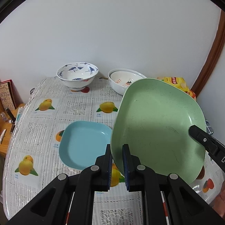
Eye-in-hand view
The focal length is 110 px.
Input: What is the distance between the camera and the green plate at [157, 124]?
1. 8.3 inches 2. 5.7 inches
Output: 2
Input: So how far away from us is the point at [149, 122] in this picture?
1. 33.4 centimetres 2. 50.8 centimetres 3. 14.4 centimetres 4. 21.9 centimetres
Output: 3
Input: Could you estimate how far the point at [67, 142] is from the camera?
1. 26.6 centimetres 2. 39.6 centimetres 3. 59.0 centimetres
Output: 1
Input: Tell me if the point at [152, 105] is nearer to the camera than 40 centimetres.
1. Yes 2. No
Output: 1
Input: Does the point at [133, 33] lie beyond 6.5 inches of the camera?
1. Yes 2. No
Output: 1
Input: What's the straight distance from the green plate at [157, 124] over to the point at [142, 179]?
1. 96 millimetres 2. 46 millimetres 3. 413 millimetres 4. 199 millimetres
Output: 1
